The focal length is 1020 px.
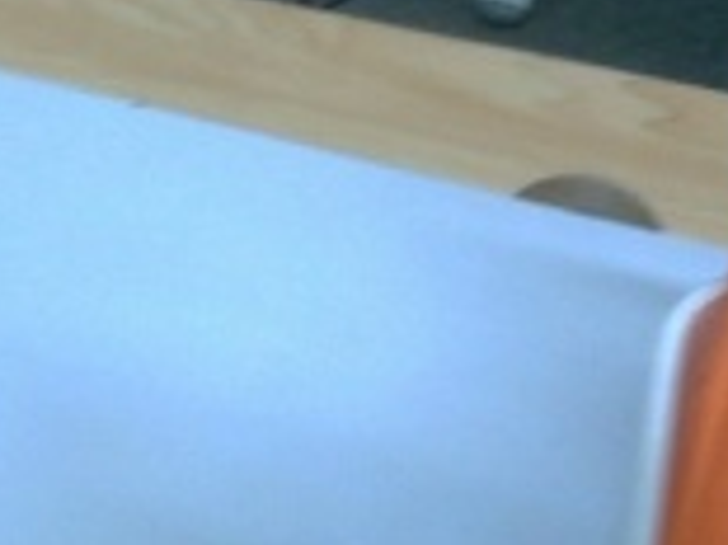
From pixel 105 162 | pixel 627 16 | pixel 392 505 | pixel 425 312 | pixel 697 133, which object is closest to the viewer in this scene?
pixel 392 505

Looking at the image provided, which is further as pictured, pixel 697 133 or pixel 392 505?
pixel 697 133

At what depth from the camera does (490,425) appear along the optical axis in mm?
265

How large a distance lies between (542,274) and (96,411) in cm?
13.0

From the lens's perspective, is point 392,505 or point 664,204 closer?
point 392,505

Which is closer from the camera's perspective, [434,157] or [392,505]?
[392,505]

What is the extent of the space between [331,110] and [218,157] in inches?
2.42

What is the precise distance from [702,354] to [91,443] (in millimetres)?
155

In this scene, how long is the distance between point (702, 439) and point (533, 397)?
0.344ft

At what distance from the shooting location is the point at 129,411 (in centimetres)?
26.5

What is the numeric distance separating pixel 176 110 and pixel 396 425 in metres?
0.17

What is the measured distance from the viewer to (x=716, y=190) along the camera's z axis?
1.132 feet

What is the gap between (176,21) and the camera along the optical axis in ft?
1.34

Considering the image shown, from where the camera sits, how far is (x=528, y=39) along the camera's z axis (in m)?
1.39

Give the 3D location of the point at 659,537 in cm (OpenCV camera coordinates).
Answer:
(4.1, 3.7, 14.9)

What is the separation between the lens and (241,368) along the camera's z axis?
27.5 centimetres

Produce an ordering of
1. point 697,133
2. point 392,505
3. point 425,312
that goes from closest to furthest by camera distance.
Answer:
point 392,505
point 425,312
point 697,133

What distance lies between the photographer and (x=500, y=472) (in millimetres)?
256

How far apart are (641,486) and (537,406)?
117 mm

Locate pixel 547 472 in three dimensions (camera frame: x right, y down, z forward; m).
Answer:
(0.044, 0.048, 0.257)

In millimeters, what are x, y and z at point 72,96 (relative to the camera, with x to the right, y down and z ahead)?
(-102, -62, 347)

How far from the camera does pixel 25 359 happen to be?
0.27 metres

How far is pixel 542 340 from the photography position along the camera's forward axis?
0.926 ft
